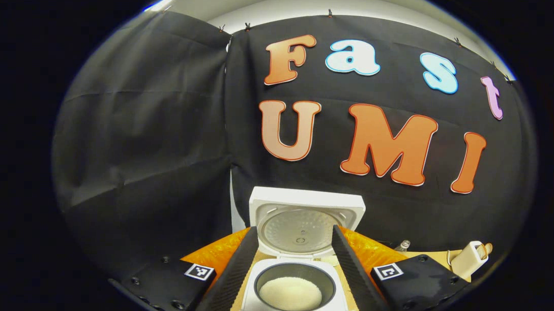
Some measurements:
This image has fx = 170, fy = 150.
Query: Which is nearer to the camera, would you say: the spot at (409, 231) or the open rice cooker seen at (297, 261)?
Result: The open rice cooker seen at (297, 261)
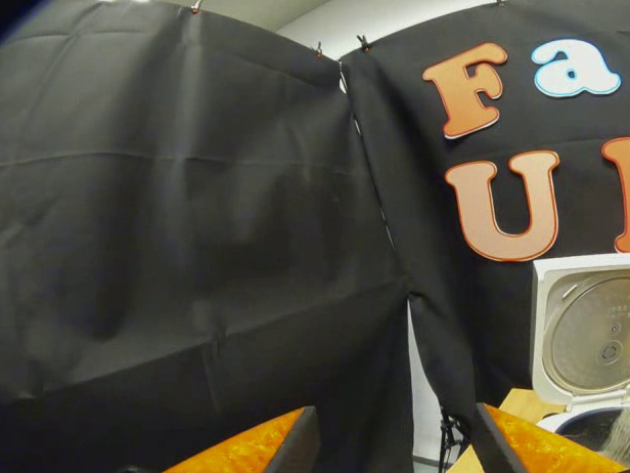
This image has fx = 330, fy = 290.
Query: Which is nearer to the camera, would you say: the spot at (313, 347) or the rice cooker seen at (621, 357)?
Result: The rice cooker seen at (621, 357)
